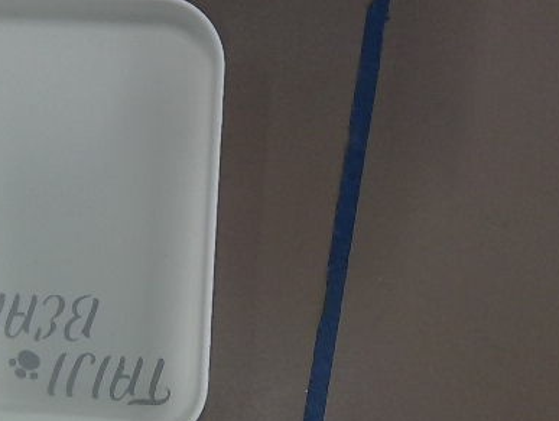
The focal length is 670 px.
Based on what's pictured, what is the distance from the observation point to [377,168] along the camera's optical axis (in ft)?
1.113

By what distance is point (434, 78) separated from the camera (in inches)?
13.34

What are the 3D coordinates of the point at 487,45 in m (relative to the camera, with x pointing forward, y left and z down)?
(0.340, -0.101, -0.080)

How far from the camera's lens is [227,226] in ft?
1.101

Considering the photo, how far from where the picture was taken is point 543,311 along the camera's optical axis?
348 mm

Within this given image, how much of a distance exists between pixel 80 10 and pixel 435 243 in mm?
211

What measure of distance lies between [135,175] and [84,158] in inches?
1.06

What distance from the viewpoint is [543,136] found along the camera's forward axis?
0.343 meters

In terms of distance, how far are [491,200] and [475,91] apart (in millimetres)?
54

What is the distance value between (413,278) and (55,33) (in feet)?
0.710

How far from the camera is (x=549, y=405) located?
350mm

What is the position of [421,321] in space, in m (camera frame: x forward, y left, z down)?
(0.344, -0.071, 0.056)

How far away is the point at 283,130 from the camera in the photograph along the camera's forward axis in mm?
335

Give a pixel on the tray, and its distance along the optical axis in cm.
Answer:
(9,203), 32.8 cm

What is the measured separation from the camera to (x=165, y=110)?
0.330m
